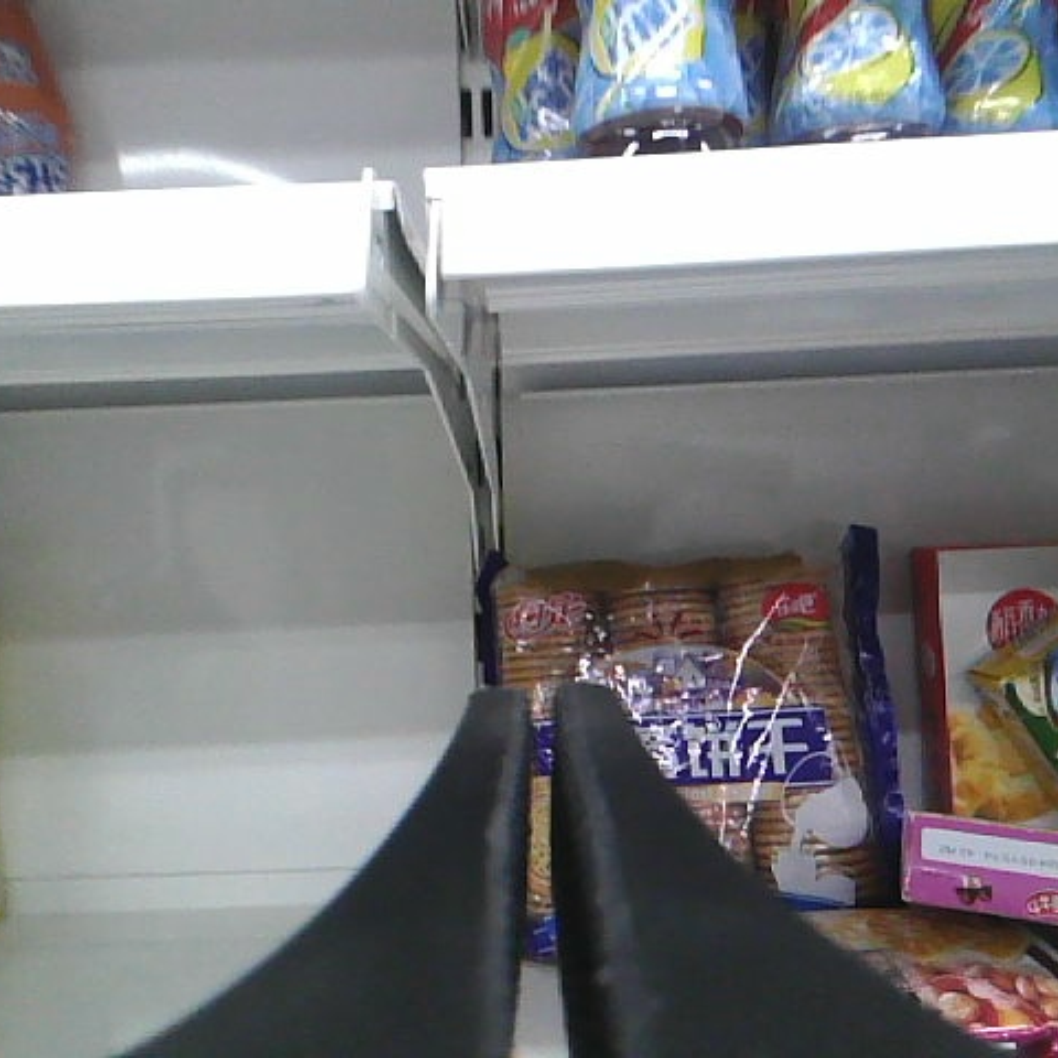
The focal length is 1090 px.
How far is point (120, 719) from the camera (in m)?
0.606
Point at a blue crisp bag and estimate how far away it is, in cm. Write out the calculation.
Position in the image: (657, 71)
Edges: (578, 77), (741, 77)
Apparent span = 741 - 578 = 163 px
Physical span ≈ 5.5 cm
Depth = focal length · physical span / apparent span = 1090 · 5.5 / 163 = 36.8 cm
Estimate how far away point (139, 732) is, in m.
0.606
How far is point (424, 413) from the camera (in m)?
0.613
